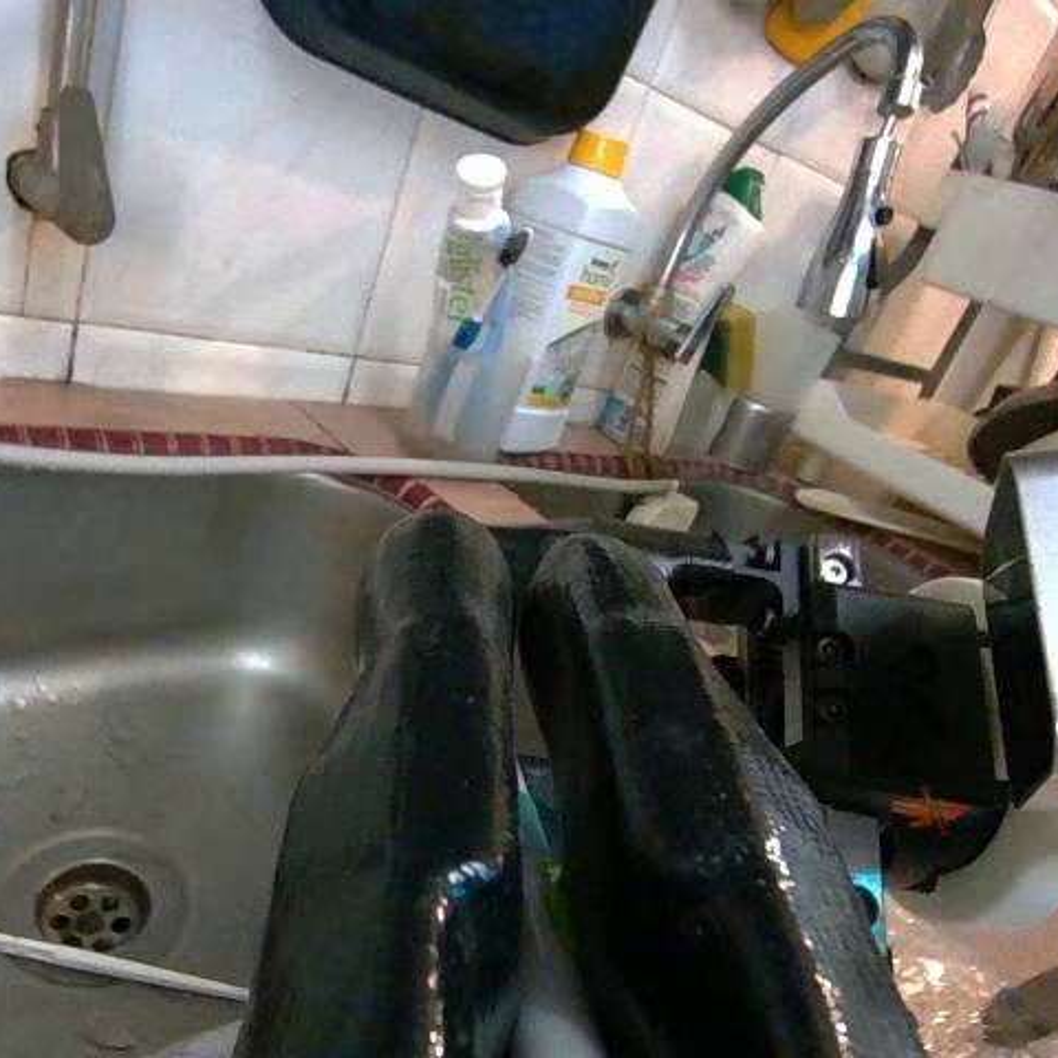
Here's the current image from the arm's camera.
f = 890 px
### As a diptych made by cutting this image in two, which panel omits the drain @ [98, 904], right or left?
(A) left (B) right
(B) right

### Would a right-to-left scan of this photo reach the drain @ [98, 904] before the yellow lid @ [596, 153]?
(A) yes (B) no
(B) no

### Should the photographer's focus distance for the yellow lid @ [596, 153] be set nearer or farther compared with that for the drain @ [98, 904]?
(A) nearer (B) farther
(B) farther

### If I tell someone to run a cable straight from the camera to one object, which needs more cable, the drain @ [98, 904] or the yellow lid @ [596, 153]?
(A) the drain (B) the yellow lid
(B) the yellow lid

